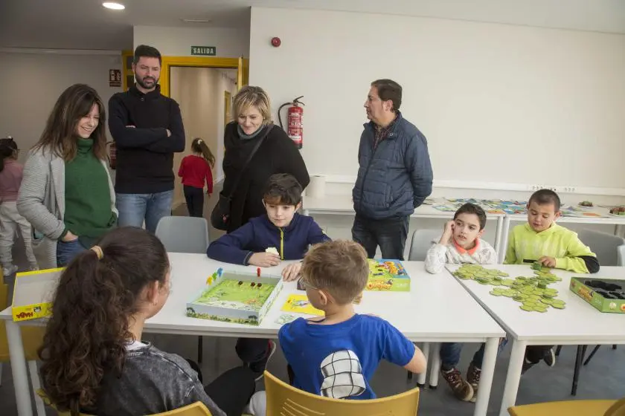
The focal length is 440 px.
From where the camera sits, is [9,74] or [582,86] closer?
[582,86]

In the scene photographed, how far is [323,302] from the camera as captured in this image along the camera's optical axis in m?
1.31

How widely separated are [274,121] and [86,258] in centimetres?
356

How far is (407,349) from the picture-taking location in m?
1.30

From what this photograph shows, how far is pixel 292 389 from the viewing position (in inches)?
42.3

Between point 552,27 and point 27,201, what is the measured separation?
190 inches

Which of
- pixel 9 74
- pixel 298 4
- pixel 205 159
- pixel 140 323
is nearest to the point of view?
pixel 140 323

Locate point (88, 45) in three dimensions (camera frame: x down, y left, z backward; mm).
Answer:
(-2461, 3395, -6586)

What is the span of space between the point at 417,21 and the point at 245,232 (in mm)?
3213

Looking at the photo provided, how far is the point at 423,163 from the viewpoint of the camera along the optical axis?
2705mm

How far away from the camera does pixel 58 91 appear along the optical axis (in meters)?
7.15

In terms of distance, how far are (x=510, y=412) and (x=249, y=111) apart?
1758mm

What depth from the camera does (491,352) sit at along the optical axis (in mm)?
1583

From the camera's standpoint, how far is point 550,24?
434cm

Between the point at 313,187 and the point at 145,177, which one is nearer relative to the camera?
the point at 145,177

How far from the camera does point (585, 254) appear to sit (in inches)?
91.4

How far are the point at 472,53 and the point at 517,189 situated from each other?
150 cm

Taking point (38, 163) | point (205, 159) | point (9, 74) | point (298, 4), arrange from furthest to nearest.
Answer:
1. point (9, 74)
2. point (205, 159)
3. point (298, 4)
4. point (38, 163)

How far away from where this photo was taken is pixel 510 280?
2078 mm

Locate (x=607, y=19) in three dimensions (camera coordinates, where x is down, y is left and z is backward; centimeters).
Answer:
(-177, -277, -409)

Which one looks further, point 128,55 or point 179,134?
point 128,55

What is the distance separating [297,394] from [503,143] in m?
4.25

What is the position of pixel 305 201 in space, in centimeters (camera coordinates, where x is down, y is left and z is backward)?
(-6, 7, -411)
